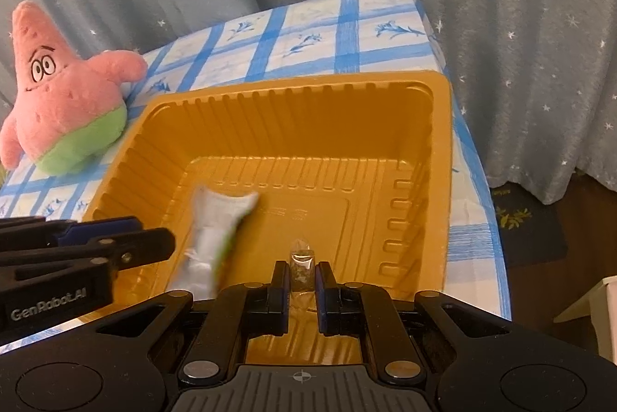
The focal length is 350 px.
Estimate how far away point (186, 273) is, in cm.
24.0
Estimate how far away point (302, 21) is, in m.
0.465
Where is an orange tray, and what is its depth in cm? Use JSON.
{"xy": [347, 158], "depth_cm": 27.7}
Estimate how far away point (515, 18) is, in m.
0.531
